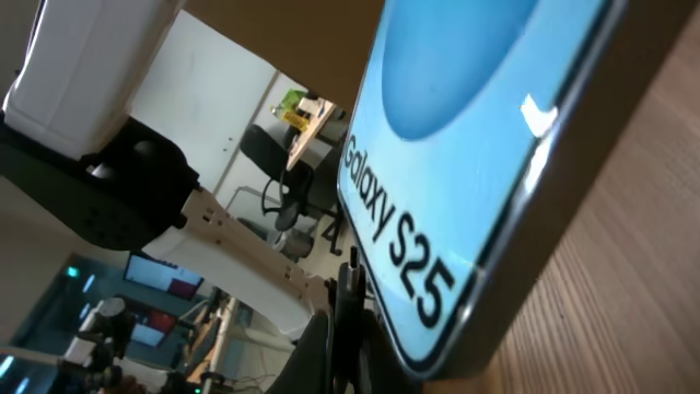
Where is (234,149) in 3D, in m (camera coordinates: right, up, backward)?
(-0.952, 0.397, -3.019)

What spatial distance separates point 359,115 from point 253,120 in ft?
9.445

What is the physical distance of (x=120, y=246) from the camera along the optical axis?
0.942 ft

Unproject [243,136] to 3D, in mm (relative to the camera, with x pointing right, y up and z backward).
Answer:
(-822, 476, -2829)

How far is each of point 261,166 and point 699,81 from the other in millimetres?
2581

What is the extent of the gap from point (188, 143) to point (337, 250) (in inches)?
61.03

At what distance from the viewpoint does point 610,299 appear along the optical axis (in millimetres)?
293

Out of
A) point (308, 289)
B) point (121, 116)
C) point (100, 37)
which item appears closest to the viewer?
point (100, 37)

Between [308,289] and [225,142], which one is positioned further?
[225,142]

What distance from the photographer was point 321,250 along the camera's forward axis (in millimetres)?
2961

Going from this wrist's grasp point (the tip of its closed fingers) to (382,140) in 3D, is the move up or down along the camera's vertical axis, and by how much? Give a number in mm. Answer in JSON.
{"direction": "up", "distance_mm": 46}

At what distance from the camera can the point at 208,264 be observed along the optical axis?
1.070 ft

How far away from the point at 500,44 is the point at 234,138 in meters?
3.104

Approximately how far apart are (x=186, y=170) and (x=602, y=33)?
33.4 cm

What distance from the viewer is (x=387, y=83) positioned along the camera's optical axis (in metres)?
0.073

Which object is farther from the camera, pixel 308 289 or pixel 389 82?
pixel 308 289

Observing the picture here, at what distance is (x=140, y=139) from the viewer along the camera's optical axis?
29.3cm

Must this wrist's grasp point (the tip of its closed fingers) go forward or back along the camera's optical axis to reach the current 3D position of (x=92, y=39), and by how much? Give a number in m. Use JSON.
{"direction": "forward", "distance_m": 0.112}

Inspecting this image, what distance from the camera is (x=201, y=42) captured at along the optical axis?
8.348ft

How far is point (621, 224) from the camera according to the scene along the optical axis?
0.309 meters

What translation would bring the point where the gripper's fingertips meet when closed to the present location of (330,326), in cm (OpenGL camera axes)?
(-0.3, 0.5, 1.3)

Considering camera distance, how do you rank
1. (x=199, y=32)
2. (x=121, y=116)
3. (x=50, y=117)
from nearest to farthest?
1. (x=50, y=117)
2. (x=121, y=116)
3. (x=199, y=32)

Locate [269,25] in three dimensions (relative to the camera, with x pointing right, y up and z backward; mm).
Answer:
(-151, 335, -695)

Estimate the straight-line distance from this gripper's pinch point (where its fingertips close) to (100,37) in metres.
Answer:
0.225

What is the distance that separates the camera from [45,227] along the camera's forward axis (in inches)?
130.94

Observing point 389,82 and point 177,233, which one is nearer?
point 389,82

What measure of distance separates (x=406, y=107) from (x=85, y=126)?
0.261 m
